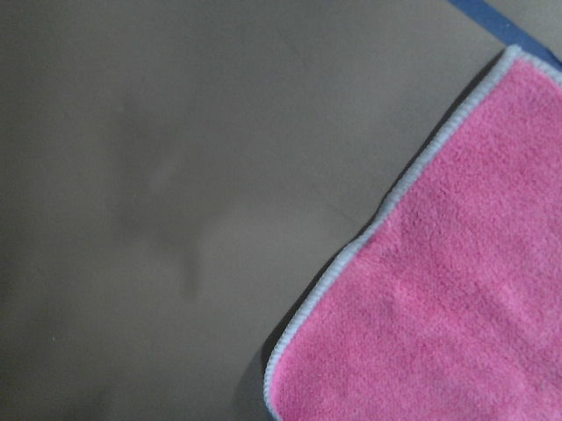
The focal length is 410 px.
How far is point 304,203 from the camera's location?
8.07 inches

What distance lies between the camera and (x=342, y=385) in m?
0.209

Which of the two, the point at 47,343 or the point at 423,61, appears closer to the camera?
the point at 423,61

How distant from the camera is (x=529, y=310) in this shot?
0.201m

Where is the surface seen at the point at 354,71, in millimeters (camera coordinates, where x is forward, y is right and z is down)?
(198, 35, -69)

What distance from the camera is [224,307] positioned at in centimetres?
21.1

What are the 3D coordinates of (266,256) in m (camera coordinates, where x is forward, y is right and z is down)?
(0.208, -0.008, 0.022)

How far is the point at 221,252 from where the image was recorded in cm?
20.9

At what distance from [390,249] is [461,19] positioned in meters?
0.115

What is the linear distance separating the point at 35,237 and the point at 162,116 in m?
0.093

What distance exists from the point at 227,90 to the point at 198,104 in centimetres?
1.6

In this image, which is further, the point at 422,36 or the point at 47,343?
the point at 47,343

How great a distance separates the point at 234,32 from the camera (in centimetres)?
19.9

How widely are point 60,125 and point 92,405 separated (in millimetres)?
149

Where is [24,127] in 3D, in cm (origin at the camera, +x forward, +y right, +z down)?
(20.8, -13.1, -4.4)

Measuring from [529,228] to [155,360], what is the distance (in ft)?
0.658

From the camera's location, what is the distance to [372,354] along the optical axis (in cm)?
20.7

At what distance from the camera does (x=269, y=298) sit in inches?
8.26

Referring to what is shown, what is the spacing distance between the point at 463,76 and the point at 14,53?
22.3cm

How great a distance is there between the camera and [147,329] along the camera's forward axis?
214mm
